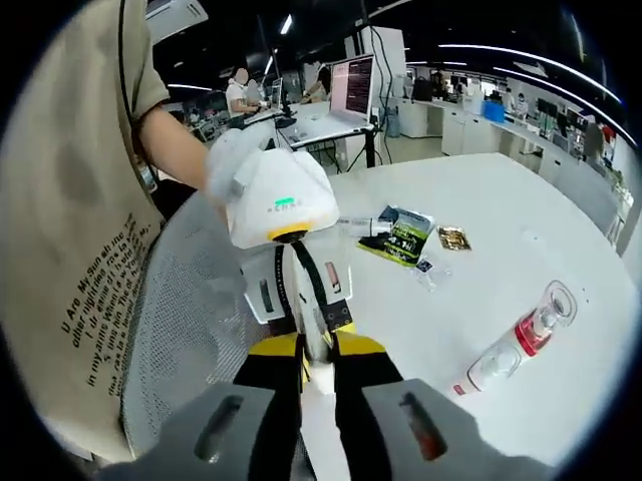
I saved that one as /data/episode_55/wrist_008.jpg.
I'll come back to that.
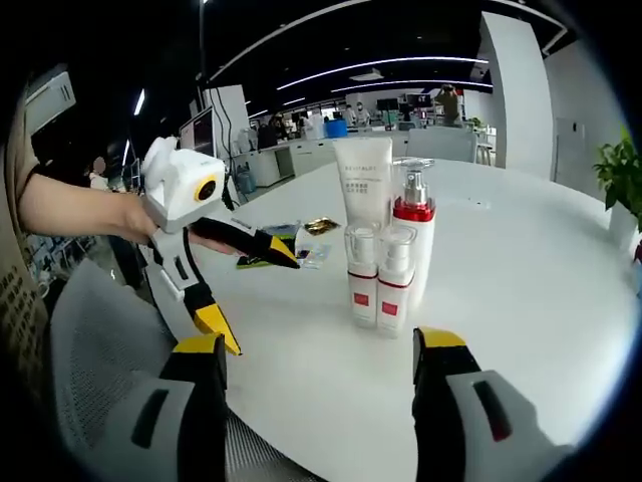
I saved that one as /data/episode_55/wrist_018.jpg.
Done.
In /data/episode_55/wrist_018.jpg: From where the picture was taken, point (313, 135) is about 282.7cm away.
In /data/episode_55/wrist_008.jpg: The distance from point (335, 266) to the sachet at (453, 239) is 30.8cm.
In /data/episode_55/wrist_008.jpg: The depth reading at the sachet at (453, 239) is 35.2cm.
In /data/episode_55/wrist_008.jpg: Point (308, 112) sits 220.6cm from the camera.
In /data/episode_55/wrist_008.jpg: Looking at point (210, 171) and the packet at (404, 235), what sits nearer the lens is point (210, 171).
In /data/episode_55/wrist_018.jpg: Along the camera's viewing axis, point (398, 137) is 207.8cm out.
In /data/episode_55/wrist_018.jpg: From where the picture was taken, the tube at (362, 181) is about 19.2cm away.
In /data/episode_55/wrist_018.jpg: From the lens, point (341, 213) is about 49.3cm away.
